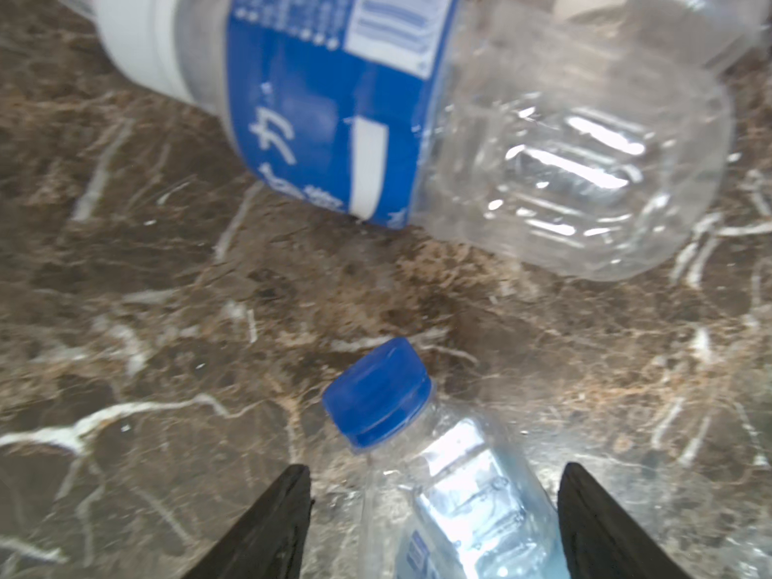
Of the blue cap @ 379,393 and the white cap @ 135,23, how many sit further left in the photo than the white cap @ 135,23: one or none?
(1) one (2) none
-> 2
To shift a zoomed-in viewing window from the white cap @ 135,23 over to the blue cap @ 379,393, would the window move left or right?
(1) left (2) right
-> 2
